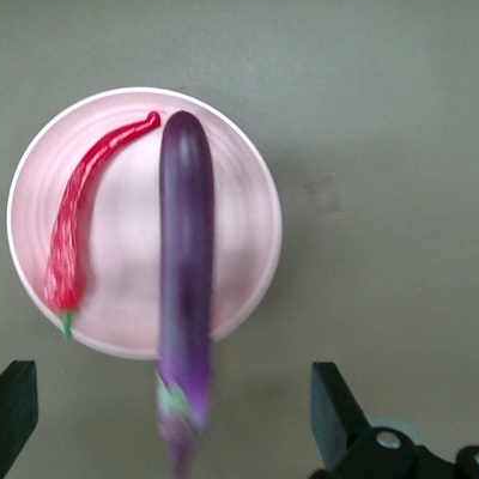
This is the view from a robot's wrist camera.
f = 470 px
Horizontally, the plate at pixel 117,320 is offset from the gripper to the left.
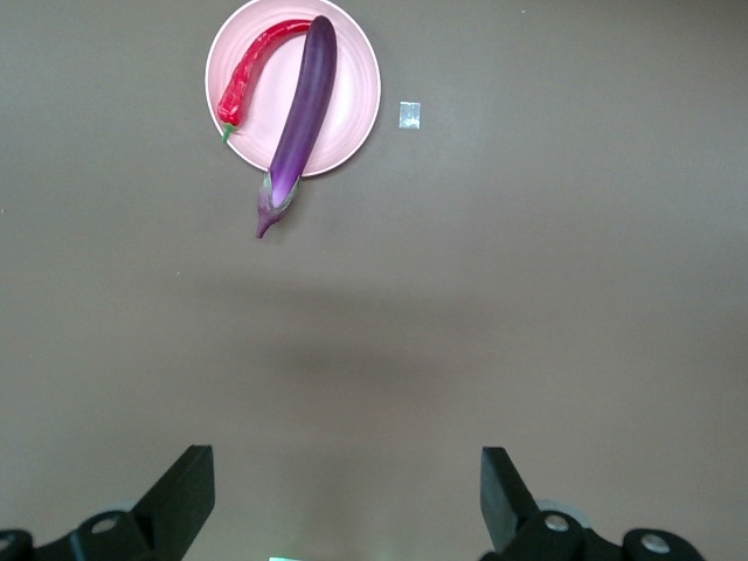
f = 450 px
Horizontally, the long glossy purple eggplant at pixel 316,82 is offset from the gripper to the left.
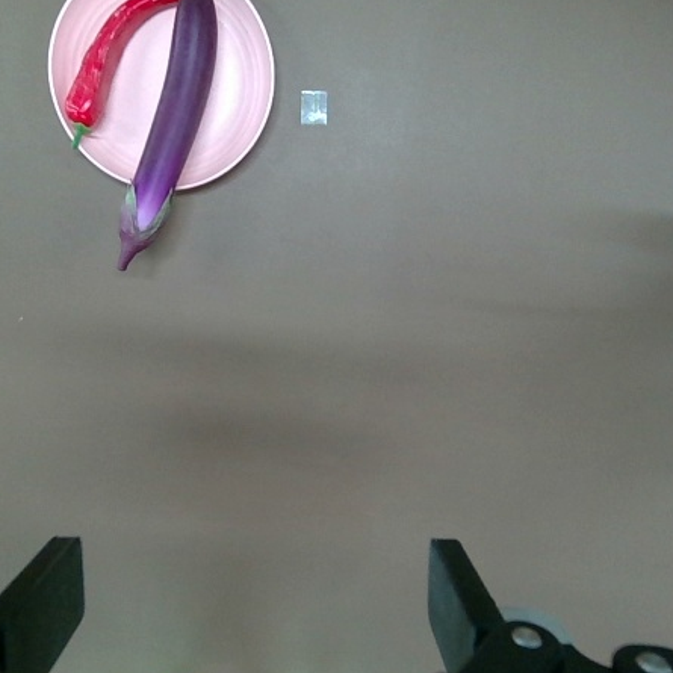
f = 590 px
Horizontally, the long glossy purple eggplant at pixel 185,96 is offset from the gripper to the left.
